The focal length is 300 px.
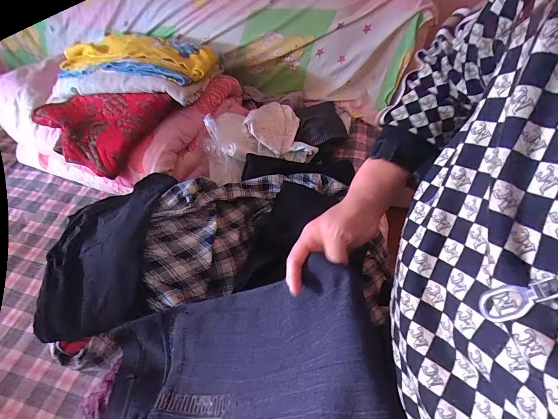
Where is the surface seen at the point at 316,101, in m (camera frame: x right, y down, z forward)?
(0.149, -0.426, 1.191)

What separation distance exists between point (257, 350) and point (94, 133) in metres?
0.749

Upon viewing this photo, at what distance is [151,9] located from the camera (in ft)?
5.170

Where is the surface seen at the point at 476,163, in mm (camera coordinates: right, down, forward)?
(137, -32, 208)

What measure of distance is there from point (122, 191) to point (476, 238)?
99.2 cm

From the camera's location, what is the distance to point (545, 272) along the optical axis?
0.148 m

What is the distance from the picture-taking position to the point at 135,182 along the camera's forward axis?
0.878 metres

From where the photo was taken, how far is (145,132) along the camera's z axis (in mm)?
860

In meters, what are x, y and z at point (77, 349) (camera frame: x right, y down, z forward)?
(-0.394, 0.273, 0.588)

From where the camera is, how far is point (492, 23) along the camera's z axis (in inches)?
9.54

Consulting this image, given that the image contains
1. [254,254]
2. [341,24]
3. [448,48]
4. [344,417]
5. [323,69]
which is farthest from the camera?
[323,69]

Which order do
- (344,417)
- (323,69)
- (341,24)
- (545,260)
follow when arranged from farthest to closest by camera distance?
(323,69), (341,24), (344,417), (545,260)

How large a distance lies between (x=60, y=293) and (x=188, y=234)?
25.6 cm

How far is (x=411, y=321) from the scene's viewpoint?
0.215 metres

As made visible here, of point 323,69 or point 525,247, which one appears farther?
point 323,69

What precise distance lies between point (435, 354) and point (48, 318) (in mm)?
642

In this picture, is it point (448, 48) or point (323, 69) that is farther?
point (323, 69)

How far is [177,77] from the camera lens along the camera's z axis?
939mm

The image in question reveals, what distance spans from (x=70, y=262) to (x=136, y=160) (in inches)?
13.29

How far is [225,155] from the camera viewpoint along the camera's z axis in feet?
3.026

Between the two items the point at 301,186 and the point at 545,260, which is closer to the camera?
the point at 545,260

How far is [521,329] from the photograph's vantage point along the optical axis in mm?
142

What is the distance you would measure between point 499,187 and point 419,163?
20.1 centimetres
